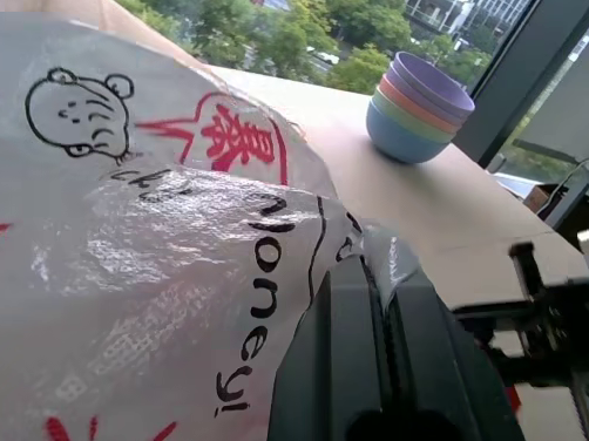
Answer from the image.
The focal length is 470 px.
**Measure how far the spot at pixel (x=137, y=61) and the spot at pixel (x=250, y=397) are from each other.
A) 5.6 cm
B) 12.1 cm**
B) 12.1 cm

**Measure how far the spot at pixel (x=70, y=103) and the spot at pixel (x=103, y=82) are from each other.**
1.3 cm

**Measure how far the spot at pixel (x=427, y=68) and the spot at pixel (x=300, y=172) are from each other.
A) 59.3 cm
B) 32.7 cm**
A) 59.3 cm

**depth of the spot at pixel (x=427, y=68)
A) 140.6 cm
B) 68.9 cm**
B) 68.9 cm

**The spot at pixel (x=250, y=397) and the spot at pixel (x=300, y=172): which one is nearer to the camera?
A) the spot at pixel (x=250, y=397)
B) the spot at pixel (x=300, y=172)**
A) the spot at pixel (x=250, y=397)

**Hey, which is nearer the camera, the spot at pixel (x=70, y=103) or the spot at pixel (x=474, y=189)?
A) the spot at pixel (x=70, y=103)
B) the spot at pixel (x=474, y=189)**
A) the spot at pixel (x=70, y=103)

